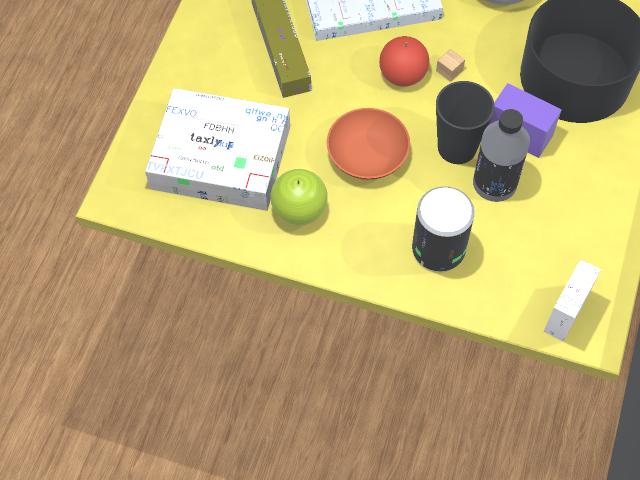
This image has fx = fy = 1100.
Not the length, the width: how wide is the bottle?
Something like 0.06 m.
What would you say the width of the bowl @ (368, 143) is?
It's about 0.12 m across.
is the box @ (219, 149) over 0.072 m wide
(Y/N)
Y
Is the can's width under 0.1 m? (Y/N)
Y
